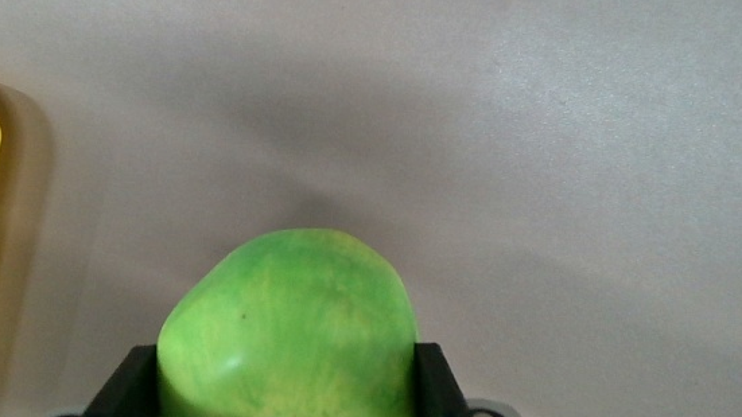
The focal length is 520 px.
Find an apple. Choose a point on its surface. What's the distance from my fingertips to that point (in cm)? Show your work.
Where the fingertips would meet: at (286, 361), depth ≈ 16.4 cm
Apple: at (286, 350), depth ≈ 12.1 cm
Ahead = object depth - fingertip depth = 12.1 - 16.4 = -4.3 cm
Right of the fingertips ≈ 0.3 cm
Down from the fingertips ≈ -1.8 cm
Total distance = √(ahead² + right² + down²) = √((-4.3)² + 0.3² + (-1.8)²) = 4.7 cm
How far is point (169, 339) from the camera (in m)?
0.135
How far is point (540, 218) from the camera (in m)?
0.258
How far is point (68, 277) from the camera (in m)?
0.336
